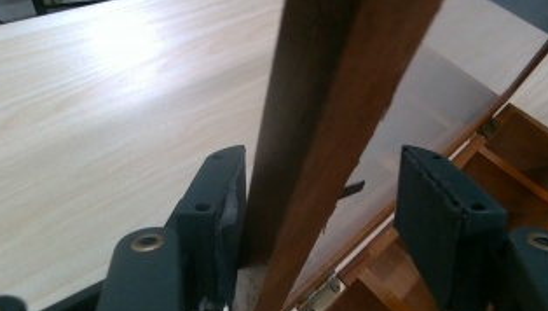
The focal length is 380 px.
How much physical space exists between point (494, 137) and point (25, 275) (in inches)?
12.53

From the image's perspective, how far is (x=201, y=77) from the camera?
0.316 meters

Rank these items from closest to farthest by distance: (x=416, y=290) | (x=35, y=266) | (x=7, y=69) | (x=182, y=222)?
(x=182, y=222) → (x=35, y=266) → (x=416, y=290) → (x=7, y=69)

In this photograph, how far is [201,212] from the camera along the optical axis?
0.073 meters

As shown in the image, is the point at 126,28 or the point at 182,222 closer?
the point at 182,222

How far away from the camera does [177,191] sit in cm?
24.4

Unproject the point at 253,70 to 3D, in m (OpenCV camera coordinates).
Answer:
(-0.017, -0.074, 0.333)

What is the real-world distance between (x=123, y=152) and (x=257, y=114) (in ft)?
0.336

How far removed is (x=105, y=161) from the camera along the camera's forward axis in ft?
0.823

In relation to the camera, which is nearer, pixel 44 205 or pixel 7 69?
pixel 44 205

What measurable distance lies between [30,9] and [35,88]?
1.177 metres

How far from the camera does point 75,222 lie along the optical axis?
221 millimetres

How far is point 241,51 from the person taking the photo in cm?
34.6

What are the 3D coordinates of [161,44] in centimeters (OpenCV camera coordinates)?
(-9.8, -9.7, 33.5)

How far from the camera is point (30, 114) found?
26.5 cm

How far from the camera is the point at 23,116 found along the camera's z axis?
0.263 metres

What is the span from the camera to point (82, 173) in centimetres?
24.2

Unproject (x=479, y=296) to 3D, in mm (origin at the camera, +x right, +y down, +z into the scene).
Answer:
(40, 27, 72)

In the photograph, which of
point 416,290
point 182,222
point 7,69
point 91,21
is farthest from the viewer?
point 91,21

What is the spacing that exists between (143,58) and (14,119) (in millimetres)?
106

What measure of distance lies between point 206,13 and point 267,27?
0.062 meters

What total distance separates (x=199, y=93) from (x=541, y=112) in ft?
1.084

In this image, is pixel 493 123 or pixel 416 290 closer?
pixel 416 290
